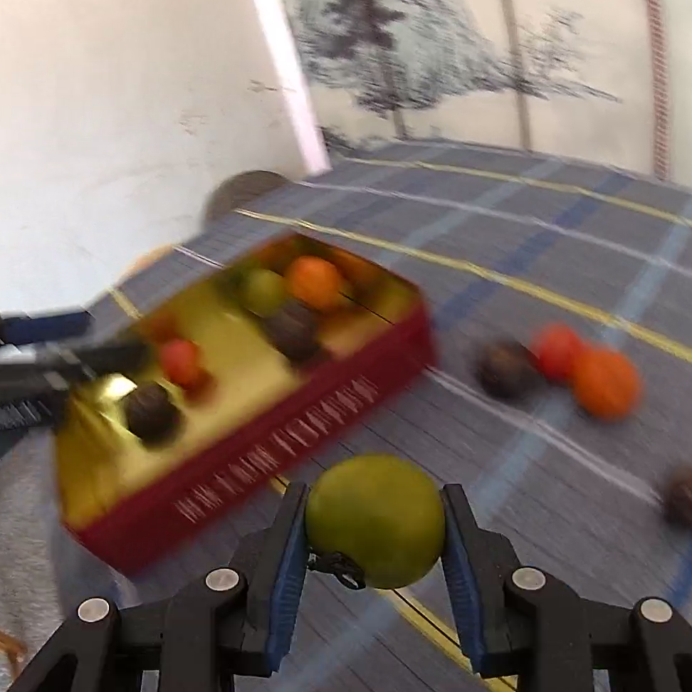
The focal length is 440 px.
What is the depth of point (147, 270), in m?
0.53
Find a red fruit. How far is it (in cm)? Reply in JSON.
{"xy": [556, 349], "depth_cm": 22.3}
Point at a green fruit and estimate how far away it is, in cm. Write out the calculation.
Pixel: (374, 510)
Opposite edges: (318, 479), (439, 556)
Apparent size = √((439 - 318)² + (556 - 479)²) = 143 px
Physical size ≈ 3.5 cm
Distance = focal length × physical size / apparent size = 440 × 3.5 / 143 = 10.8 cm
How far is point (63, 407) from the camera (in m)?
0.14
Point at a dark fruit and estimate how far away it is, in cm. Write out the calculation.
Pixel: (505, 368)
Opposite edges: (492, 342), (520, 398)
Apparent size = √((520 - 492)² + (398 - 342)²) = 63 px
Physical size ≈ 3.4 cm
Distance = focal length × physical size / apparent size = 440 × 3.4 / 63 = 23.7 cm
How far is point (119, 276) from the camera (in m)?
1.50
